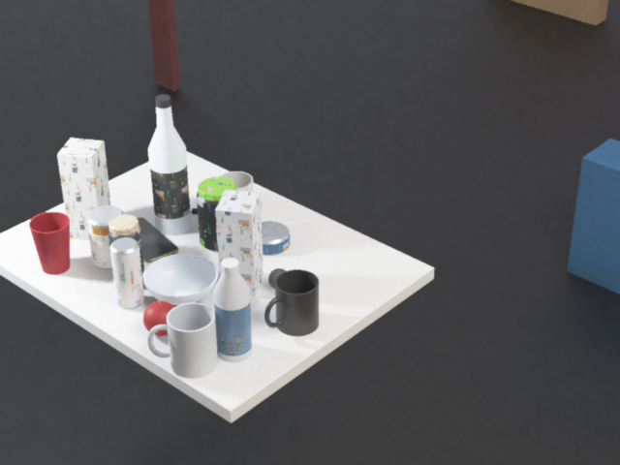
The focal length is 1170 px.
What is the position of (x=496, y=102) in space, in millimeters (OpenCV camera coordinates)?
(722, -505, 4516)

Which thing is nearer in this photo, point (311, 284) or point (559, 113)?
point (311, 284)

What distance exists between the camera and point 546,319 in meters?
3.351

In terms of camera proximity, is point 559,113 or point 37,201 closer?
point 37,201

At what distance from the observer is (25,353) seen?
3.237 metres

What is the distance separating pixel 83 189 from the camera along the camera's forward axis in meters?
2.357

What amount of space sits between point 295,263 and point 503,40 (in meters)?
2.937

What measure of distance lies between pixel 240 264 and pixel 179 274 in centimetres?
15.2

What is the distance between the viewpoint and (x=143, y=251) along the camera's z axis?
2376 mm

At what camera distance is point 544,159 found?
4.136 metres

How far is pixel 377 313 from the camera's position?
7.324 feet

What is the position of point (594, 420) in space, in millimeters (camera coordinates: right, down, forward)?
(729, 483, 2989)

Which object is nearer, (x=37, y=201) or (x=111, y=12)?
(x=37, y=201)

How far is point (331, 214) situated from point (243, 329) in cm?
180.4

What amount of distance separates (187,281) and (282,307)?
256 mm

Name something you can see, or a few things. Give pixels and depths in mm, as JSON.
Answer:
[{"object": "bowl", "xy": [180, 278], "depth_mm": 2297}, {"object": "mug", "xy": [189, 340], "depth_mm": 2006}]

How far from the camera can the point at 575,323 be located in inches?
131.31

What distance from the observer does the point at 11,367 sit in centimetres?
318.5
